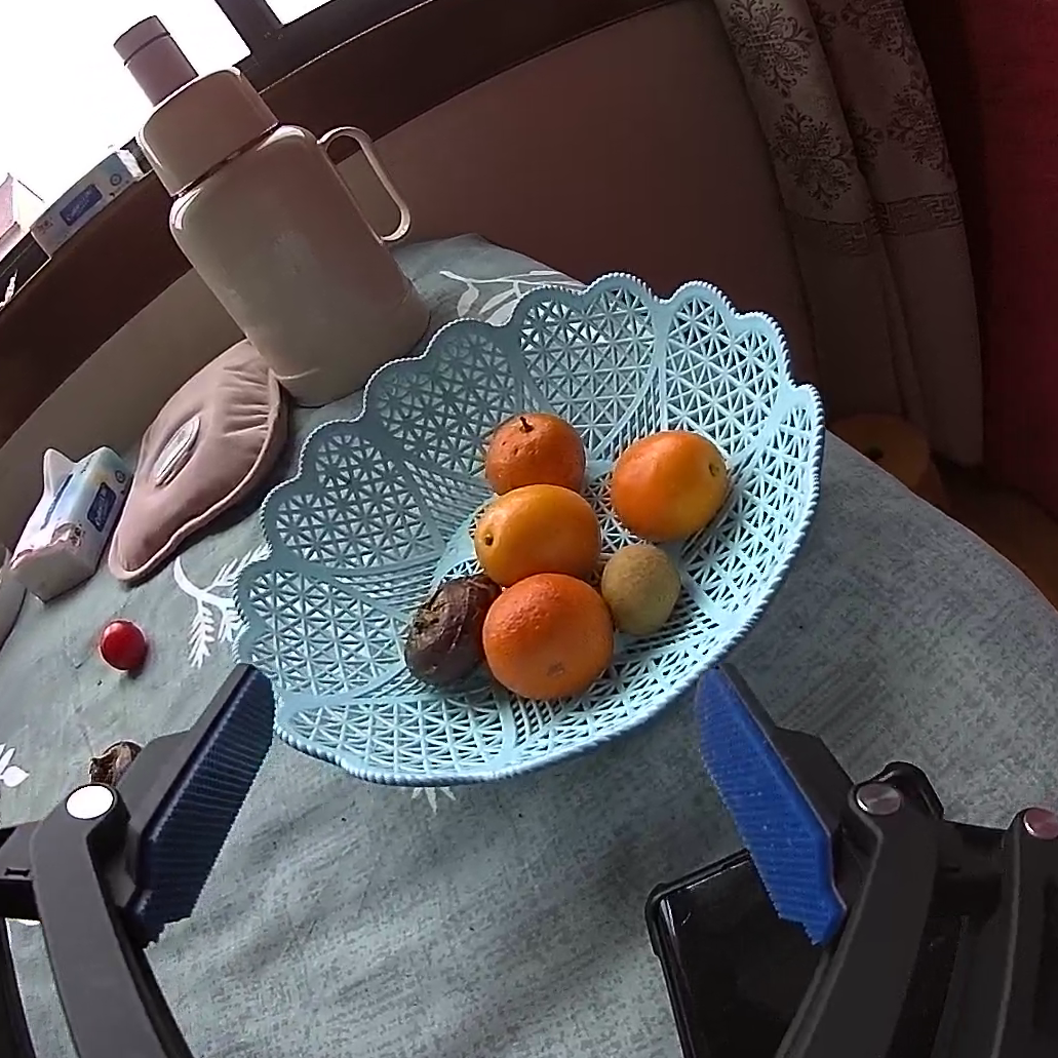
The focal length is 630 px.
A list of the two items meant to run from left to right was accidentally written right to left. Which item heads that mistaken list, the dark passion fruit @ column 446, row 629 or the kiwi?
the kiwi
After a 180-degree roll of the camera about its lens axis, is the dark phone pictured to the left or right of the dark passion fruit @ column 446, row 629?
left
If you stood in front of the camera looking at it, would the dark phone be on your right?
no
Would the dark passion fruit @ column 446, row 629 need a longer hook than the dark phone to pull it in to the camera?
yes
Trimming the picture strip by strip from its top, does the dark phone survive longer than the dark passion fruit @ column 446, row 629?
yes
If the only one of the dark passion fruit @ column 446, row 629 and the dark phone left unmoved is the one nearest the lens, is the dark phone left unmoved?
yes
